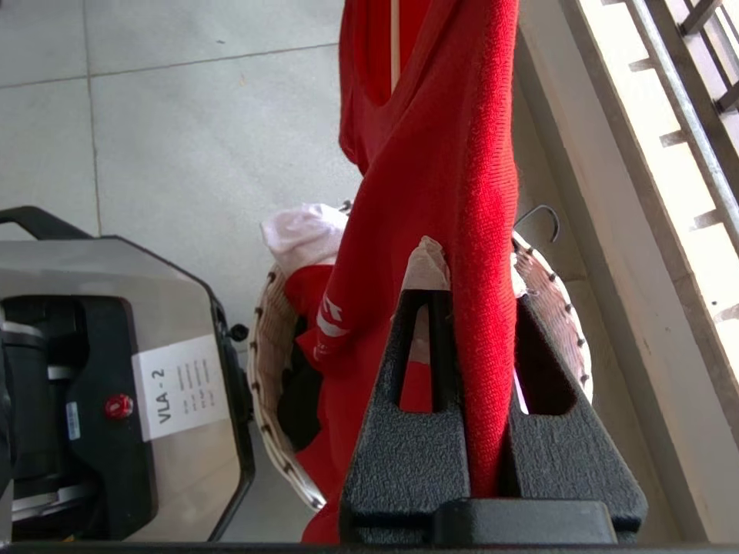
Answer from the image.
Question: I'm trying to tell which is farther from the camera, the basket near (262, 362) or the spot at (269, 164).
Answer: spot at (269, 164)

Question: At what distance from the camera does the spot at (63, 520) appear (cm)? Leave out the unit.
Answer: 59.3

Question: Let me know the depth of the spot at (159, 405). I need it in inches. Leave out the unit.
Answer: 23.2

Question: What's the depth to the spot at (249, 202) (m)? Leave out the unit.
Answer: 0.944

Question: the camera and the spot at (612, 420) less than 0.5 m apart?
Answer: nope

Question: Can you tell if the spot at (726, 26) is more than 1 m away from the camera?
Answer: nope

